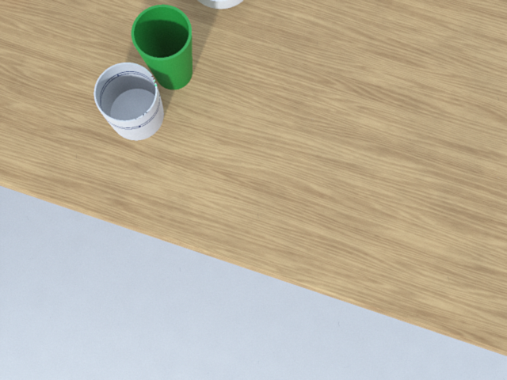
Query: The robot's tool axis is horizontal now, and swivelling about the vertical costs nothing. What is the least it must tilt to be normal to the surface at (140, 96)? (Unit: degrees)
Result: 90°
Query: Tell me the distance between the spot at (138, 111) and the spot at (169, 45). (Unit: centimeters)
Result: 8.6 centimetres
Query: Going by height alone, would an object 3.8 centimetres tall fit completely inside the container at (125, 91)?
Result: yes
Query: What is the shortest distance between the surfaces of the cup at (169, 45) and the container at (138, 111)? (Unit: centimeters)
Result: 0.5 centimetres
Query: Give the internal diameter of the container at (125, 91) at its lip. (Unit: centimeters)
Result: 6.6 centimetres
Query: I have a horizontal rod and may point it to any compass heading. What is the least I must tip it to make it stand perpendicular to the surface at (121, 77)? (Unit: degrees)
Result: 2°
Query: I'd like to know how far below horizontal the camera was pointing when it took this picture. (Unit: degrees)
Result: 76°
